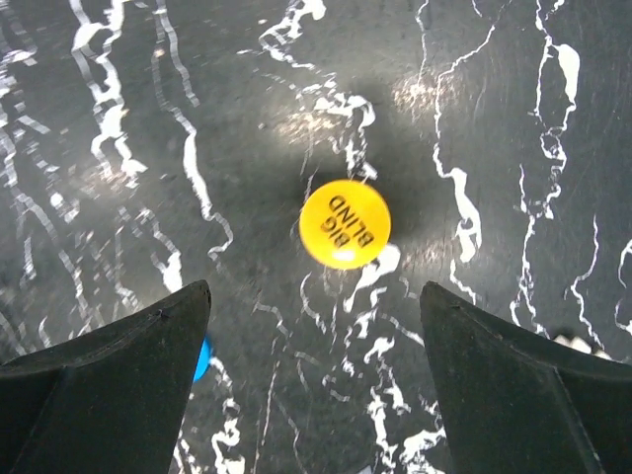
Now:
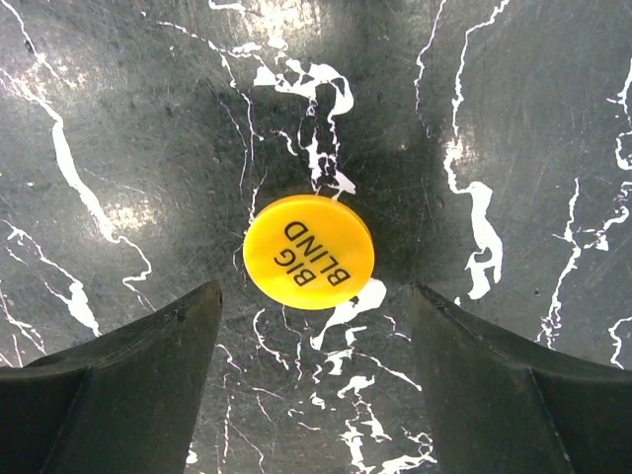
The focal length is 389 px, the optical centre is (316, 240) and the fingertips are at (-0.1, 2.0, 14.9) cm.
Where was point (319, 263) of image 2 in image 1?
[352, 228]
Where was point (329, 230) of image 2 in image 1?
[359, 203]
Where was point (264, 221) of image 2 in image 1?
[315, 198]
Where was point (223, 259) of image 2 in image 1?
[283, 231]
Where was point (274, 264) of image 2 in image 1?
[321, 230]
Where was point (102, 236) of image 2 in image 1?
[201, 215]
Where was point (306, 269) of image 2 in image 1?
[343, 233]
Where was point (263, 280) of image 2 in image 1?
[312, 244]
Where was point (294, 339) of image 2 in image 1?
[331, 302]
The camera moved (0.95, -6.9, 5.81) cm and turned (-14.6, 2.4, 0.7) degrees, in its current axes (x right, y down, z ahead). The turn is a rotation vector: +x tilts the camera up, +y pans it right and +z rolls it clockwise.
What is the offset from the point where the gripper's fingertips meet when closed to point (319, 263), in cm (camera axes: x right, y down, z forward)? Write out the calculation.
Same point in image 1: (352, 228)
Lens distortion: small
Corrected for the turn = (352, 228) rotated by (14.6, -2.4, -0.7) degrees = (336, 126)
Shift in y = 126 - 263 = -137 px
Pixels from centre = 126 - 240 = -114 px
Depth = (focal length * move down - pixels from centre * move ahead) / shift = (389 * (-6.9) - (-114) * 5.81) / (-137) = (-2684.1 - (-662.34)) / (-137) = -2021.76 / (-137) = 14.8 cm
Right of the camera = (x - centre x) * depth / focal length = (319 - 316) * 14.8 / 389 = 0.1 cm
Down from the camera = (y - centre y) * depth / focal length = (263 - 240) * 14.8 / 389 = 0.9 cm
Offset = (right, down, depth) - fingertips = (0.1, 0.9, 14.8) - (-0.1, 2.0, 14.9) = (0.2, -1.1, -0.1) cm
Between the fingers? maybe
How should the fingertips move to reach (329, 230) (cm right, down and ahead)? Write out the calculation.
Same point in image 1: (359, 203)
Lens distortion: small
Corrected for the turn = (359, 203) rotated by (14.6, -2.4, -0.7) degrees = (343, 98)
Shift in y = 98 - 230 = -132 px
Pixels from centre = 98 - 240 = -142 px
Depth = (focal length * move down - pixels from centre * move ahead) / shift = (389 * (-6.9) - (-142) * 5.81) / (-132) = (-2684.1 - (-825.02)) / (-132) = -1859.08 / (-132) = 14.1 cm
Right of the camera = (x - centre x) * depth / focal length = (329 - 316) * 14.1 / 389 = 0.5 cm
Down from the camera = (y - centre y) * depth / focal length = (230 - 240) * 14.1 / 389 = -0.4 cm
Offset = (right, down, depth) - fingertips = (0.5, -0.4, 14.1) - (-0.1, 2.0, 14.9) = (0.6, -2.4, -0.8) cm
Between the fingers? no
